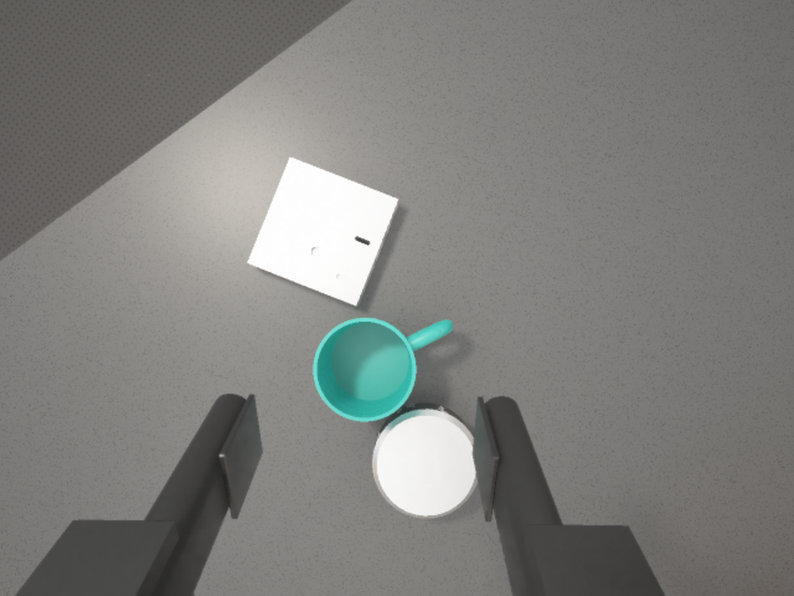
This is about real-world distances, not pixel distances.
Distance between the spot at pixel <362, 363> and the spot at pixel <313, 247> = 105mm
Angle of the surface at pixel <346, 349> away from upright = 90 deg
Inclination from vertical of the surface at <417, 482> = 90 deg
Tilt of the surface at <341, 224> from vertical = 90 deg
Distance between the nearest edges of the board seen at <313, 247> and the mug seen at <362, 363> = 11mm
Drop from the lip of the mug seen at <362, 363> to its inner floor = 54mm
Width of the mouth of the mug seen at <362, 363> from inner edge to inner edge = 70mm
